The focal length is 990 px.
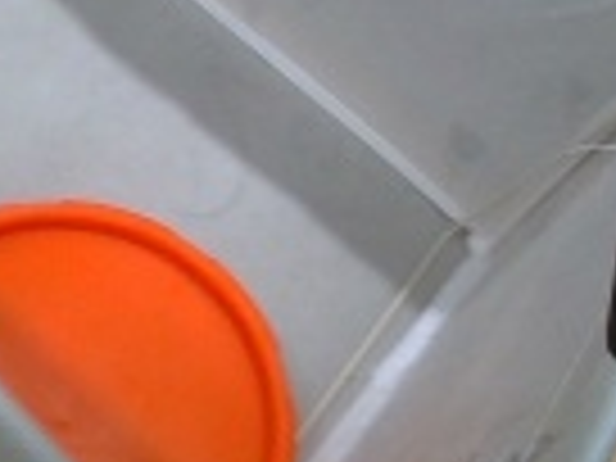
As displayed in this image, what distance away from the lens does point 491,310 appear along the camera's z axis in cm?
34.9

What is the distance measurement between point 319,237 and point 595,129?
0.112 metres

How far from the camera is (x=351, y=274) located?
403mm

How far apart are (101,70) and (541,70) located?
0.175 metres

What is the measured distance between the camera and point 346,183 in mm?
424

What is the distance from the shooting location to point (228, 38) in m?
0.438

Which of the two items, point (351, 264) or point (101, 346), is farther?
point (351, 264)

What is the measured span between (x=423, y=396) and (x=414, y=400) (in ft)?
0.045

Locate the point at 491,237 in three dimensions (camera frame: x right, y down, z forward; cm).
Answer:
(7.5, 0.2, 42.8)

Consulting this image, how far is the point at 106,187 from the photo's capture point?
0.380 m

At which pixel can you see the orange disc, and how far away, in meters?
(110,382), 0.324 meters

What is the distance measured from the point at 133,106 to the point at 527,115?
0.157 metres

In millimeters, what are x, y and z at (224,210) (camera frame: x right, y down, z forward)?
(-34, -9, 395)

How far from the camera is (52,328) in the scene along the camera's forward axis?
1.067 ft

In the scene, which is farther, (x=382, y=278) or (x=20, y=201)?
(x=382, y=278)

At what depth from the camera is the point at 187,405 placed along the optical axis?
329 millimetres

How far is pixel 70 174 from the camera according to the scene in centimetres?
37.7
